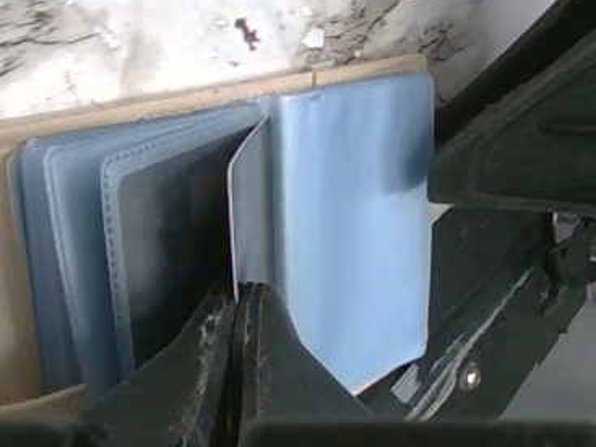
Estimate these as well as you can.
What's nearer the camera in this picture, pixel (200,205) or pixel (95,174)? Pixel (95,174)
What's nearer the camera in this picture, pixel (192,384) or pixel (445,91)? Pixel (192,384)
What's nearer the camera in this picture, pixel (194,363) or pixel (552,236)? Pixel (194,363)
What is the distance between the camera and pixel (155,171)? Report lengths in millimeters. 141 mm
